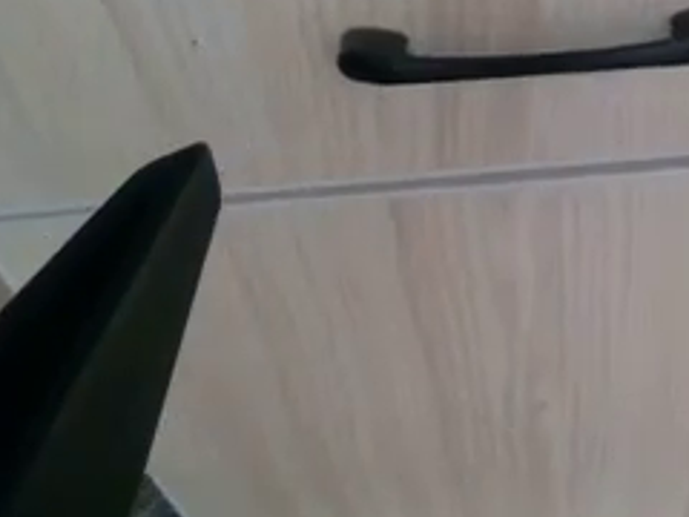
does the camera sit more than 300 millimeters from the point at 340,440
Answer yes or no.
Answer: Yes.
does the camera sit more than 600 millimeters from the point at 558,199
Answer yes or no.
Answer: No.
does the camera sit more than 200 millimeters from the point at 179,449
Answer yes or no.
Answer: Yes.
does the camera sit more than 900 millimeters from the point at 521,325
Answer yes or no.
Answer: No.
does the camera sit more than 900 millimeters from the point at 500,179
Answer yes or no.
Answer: No.
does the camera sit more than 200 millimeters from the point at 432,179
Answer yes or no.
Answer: Yes.
